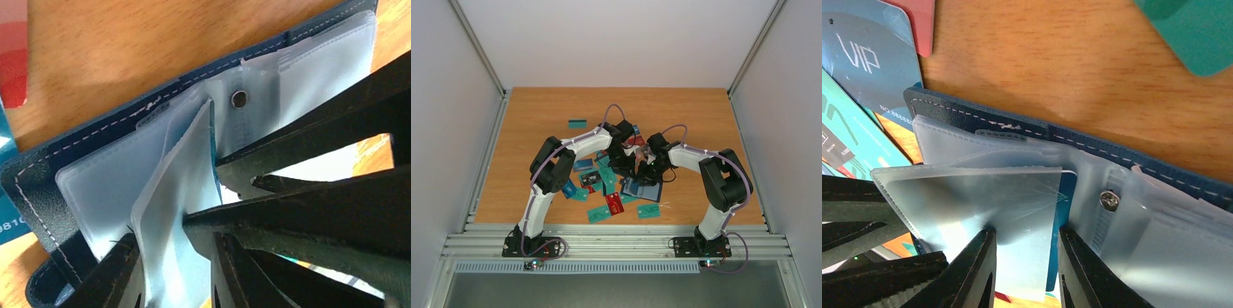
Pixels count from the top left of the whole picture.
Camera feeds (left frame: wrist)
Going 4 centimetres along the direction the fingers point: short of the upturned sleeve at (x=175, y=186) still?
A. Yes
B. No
B. No
